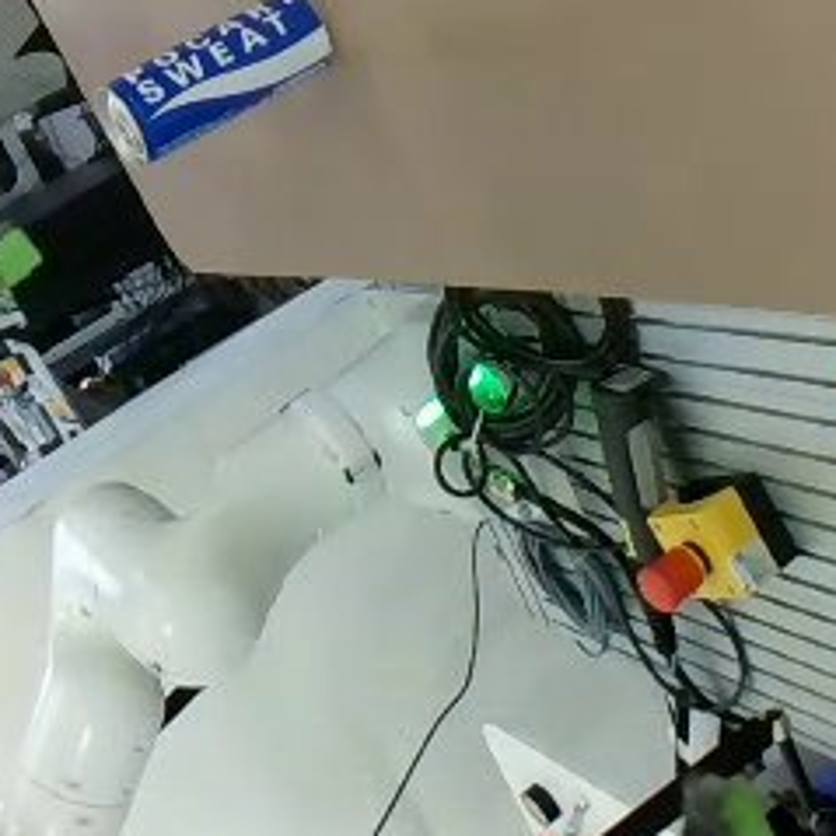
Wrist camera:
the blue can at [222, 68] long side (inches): 5.4
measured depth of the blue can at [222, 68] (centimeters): 68.2
